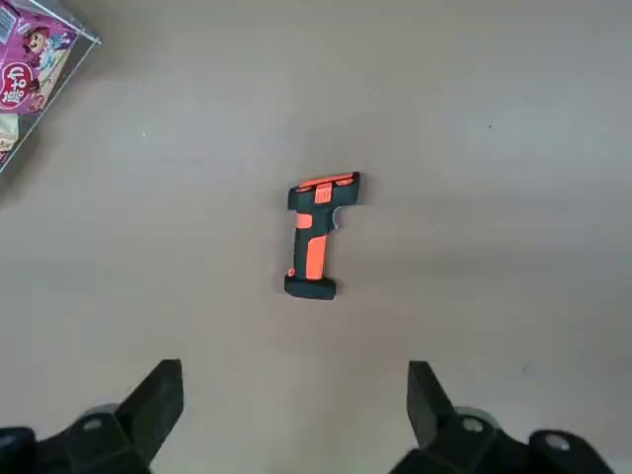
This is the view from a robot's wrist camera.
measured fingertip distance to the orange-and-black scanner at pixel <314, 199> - 40.9 centimetres.
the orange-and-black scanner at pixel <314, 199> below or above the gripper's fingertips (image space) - Above.
